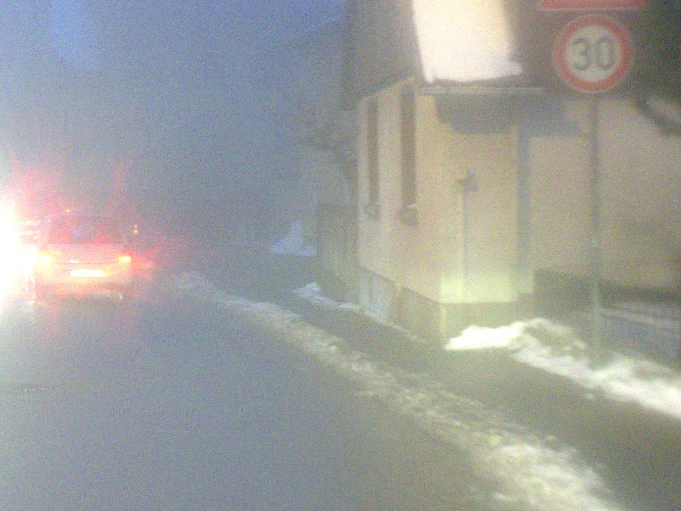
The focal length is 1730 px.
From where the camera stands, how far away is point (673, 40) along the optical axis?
13.0 metres

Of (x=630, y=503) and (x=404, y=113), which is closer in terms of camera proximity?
(x=630, y=503)

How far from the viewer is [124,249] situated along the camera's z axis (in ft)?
87.9

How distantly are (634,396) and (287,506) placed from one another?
450 cm

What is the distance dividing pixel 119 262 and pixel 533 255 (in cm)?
1148

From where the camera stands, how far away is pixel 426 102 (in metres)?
19.1

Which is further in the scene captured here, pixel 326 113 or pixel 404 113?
pixel 326 113

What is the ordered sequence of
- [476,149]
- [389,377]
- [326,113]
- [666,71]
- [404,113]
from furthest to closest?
[326,113], [404,113], [476,149], [389,377], [666,71]

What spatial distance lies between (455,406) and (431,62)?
16.6ft

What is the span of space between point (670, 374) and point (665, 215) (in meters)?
4.15

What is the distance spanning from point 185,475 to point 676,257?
315 inches

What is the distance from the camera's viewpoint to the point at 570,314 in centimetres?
1608

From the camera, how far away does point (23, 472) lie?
1002 centimetres

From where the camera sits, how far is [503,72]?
13219mm

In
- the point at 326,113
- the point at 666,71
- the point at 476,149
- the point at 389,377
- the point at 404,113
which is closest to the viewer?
the point at 666,71

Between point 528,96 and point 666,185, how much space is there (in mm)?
3834

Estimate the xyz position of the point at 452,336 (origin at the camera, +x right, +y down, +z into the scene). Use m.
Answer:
(1.07, 0.76, 16.54)

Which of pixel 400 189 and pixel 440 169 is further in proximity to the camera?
pixel 400 189

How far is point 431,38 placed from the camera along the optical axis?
16.5 metres

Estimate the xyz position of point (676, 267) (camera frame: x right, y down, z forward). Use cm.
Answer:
(322, 12, 1665)

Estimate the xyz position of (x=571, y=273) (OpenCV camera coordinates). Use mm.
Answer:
(2207, 172, 16567)

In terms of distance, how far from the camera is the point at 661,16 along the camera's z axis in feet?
42.8

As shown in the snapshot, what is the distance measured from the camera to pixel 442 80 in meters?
16.1
